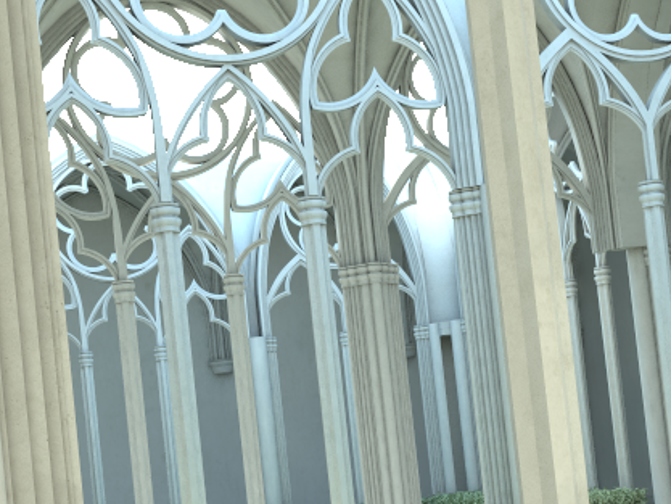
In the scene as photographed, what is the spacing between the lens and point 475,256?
13.0 m

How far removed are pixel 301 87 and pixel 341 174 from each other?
485 centimetres

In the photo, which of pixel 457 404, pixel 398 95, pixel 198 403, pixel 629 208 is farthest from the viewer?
pixel 198 403

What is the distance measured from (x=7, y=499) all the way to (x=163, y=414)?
21877 mm

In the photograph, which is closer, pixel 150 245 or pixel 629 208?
pixel 629 208

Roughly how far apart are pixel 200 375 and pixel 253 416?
12.8m

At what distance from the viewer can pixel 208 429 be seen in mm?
29523

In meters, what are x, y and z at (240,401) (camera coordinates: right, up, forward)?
(-1.12, -1.78, 17.04)

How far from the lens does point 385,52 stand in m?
17.5

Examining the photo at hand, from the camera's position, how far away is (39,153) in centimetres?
387

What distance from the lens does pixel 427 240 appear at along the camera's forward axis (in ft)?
88.9

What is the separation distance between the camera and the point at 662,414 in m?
18.1

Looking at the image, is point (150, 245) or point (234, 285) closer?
point (234, 285)

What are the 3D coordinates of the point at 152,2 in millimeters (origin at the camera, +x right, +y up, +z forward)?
(-2141, 2933, 17630)

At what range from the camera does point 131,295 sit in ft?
55.5

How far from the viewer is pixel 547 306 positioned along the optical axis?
4054 millimetres

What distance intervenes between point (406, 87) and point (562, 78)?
82.8 inches

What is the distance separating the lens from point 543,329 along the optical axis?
4.04 m

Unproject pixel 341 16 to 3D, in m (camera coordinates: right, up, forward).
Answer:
(0.07, 2.09, 13.10)

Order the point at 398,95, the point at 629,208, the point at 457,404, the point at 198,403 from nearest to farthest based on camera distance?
the point at 398,95, the point at 629,208, the point at 457,404, the point at 198,403

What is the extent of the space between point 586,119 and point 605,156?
547mm

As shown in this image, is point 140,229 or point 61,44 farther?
point 140,229

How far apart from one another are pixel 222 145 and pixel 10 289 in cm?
1390
